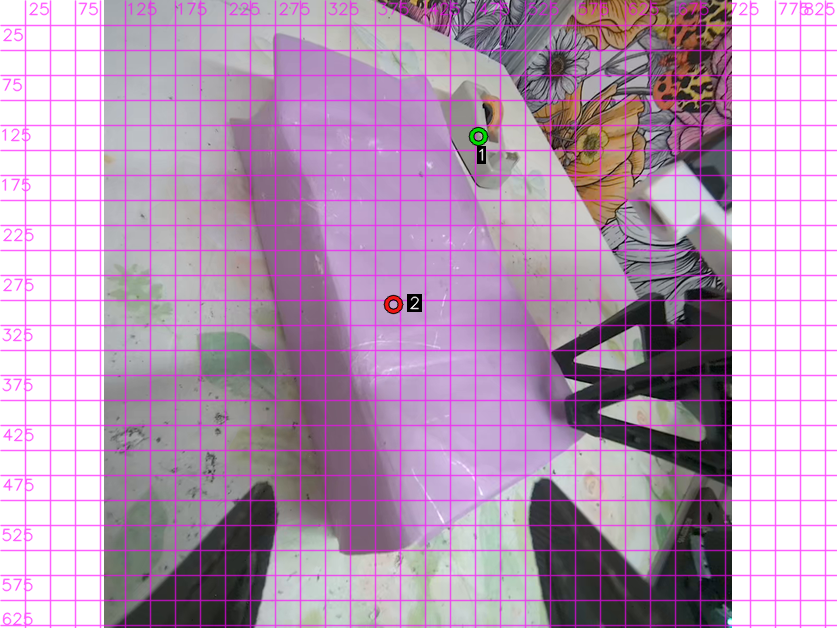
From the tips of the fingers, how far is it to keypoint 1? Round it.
Roughly 42 cm.
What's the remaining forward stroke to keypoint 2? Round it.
Roughly 10 cm.
